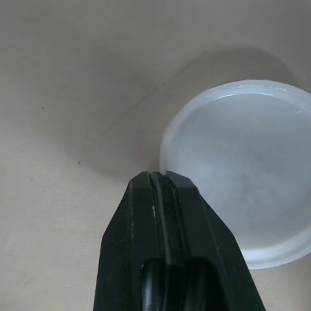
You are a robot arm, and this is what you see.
The lid located at (251, 168) appears at a camera distance of 4.0 inches.
Relative to the camera, point (173, 221) sits at a depth of 2.5 inches.
Looking through the camera, point (109, 65) is about 4.0 inches away.
The depth of point (4, 96) is 4.0 inches.
